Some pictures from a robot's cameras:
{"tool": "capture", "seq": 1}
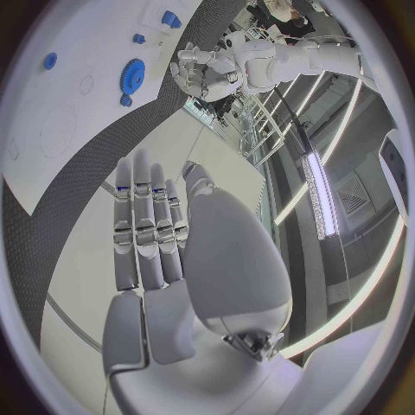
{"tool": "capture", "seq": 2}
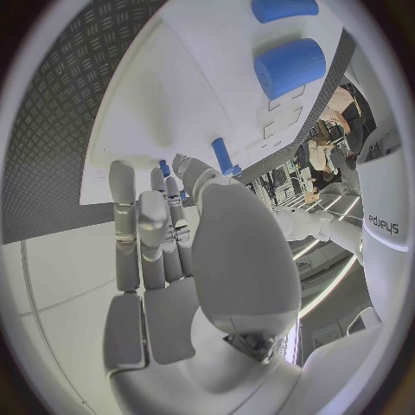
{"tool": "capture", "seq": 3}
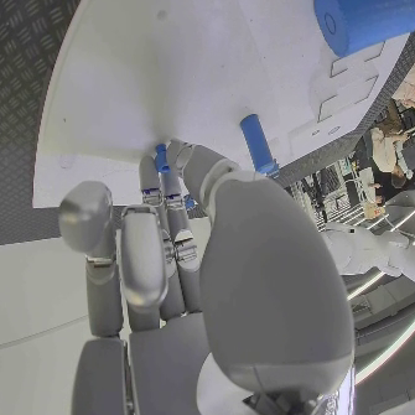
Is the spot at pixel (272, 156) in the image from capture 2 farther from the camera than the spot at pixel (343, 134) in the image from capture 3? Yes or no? Yes.
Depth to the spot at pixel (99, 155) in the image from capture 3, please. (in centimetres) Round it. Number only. 11
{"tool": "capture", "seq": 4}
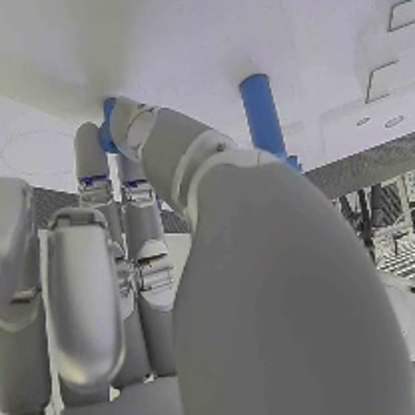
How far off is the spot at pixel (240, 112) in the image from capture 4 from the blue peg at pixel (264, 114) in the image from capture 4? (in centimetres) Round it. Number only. 5
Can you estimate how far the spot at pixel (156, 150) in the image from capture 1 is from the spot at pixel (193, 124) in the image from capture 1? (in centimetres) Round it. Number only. 42
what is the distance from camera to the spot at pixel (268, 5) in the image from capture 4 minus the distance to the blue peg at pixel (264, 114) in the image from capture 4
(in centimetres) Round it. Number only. -3
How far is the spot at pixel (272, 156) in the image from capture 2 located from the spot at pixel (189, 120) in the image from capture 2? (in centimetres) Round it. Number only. 38
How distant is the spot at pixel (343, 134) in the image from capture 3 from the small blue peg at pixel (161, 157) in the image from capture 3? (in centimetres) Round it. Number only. 35
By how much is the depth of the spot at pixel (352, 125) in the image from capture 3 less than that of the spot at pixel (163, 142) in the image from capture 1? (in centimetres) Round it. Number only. 76
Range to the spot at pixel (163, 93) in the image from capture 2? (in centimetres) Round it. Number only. 7
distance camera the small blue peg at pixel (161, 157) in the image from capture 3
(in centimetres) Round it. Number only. 12
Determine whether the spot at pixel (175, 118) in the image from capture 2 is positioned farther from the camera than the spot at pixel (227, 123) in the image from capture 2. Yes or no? No.
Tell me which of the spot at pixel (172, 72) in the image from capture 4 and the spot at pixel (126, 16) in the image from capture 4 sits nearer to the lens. spot at pixel (126, 16) in the image from capture 4
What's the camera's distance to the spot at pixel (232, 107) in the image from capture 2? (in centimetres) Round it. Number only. 11
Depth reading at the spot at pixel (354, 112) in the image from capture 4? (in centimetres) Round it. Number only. 21
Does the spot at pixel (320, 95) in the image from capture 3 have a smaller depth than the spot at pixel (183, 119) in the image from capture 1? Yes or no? Yes.
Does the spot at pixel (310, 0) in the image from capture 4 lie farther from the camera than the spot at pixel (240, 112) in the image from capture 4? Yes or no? No.
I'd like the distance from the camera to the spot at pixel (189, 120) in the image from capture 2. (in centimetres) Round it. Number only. 11
